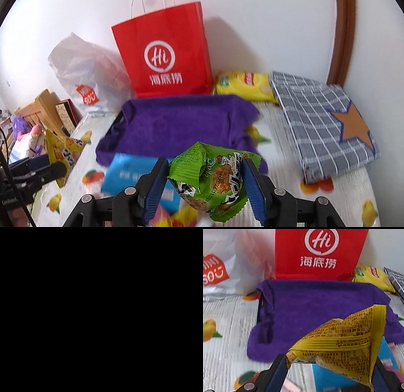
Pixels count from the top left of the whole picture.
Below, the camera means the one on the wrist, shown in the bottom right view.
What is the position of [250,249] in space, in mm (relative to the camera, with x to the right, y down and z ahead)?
(-137, -150, 336)

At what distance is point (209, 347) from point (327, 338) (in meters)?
0.291

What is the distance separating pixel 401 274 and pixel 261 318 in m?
0.608

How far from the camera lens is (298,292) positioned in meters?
0.415

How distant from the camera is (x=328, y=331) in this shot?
0.104 m

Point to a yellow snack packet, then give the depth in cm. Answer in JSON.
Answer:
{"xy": [342, 344], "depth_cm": 9.6}

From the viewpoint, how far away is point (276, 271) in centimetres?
39.4

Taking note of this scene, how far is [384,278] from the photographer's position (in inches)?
18.78

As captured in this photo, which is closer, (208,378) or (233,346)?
(208,378)

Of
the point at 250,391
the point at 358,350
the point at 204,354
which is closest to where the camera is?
the point at 250,391

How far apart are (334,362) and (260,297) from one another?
29.0 cm

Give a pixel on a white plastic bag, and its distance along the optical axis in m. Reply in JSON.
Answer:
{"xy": [208, 246], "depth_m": 0.249}

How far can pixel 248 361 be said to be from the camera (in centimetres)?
26.6

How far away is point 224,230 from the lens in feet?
0.815

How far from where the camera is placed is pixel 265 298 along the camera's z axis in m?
0.365

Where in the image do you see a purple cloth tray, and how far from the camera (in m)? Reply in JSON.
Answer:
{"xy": [320, 309], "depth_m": 0.378}

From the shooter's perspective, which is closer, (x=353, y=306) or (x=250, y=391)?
(x=250, y=391)

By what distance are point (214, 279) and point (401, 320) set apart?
1.730 feet

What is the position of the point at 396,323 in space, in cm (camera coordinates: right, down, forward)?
(23.0, 3.1, 32.2)

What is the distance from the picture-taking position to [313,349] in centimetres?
10.2

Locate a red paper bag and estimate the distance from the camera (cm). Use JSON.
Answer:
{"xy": [323, 239], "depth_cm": 33.7}
